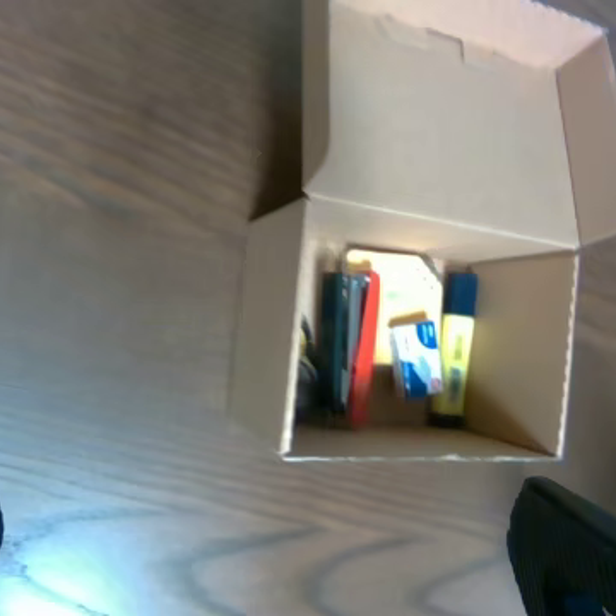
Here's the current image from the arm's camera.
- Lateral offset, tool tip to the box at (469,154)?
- 13.1 cm to the right
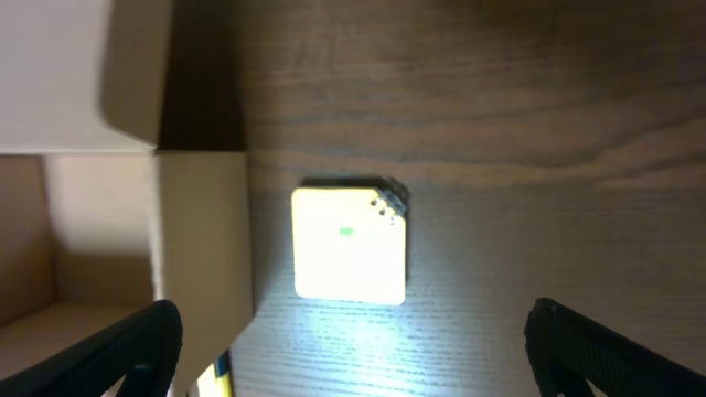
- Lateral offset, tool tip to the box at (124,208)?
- 18.6 cm to the left
